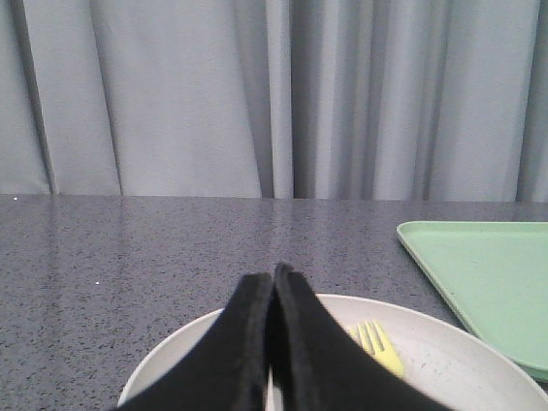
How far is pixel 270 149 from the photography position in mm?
661

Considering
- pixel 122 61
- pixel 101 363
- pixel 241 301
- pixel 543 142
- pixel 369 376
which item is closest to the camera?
pixel 369 376

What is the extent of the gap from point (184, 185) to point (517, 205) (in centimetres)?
45.5

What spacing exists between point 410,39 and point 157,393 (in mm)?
614

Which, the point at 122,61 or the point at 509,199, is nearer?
the point at 122,61

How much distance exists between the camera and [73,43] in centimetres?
59.3

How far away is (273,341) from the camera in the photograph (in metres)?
0.114

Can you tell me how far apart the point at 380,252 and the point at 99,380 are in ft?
0.947

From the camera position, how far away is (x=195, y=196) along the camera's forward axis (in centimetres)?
66.5

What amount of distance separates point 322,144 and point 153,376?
45.6cm

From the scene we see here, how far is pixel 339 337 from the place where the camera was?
8.6 centimetres

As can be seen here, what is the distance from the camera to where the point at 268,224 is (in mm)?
550

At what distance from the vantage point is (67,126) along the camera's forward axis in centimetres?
62.8

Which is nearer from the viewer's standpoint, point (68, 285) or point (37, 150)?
point (68, 285)

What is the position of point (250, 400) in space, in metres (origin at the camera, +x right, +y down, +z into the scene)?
(-0.003, 0.028, 0.068)

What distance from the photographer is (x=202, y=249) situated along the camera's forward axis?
0.472 metres

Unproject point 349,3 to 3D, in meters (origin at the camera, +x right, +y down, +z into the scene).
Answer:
(0.095, -0.253, 0.593)

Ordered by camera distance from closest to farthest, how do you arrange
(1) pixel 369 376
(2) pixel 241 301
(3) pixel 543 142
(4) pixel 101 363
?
(1) pixel 369 376, (2) pixel 241 301, (4) pixel 101 363, (3) pixel 543 142

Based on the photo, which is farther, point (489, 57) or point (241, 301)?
point (489, 57)

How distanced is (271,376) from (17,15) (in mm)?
644

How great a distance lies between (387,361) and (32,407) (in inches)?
7.73

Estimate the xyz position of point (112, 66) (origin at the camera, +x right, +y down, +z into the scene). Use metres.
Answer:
(-0.210, -0.181, 0.617)

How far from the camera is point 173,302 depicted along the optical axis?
366 mm
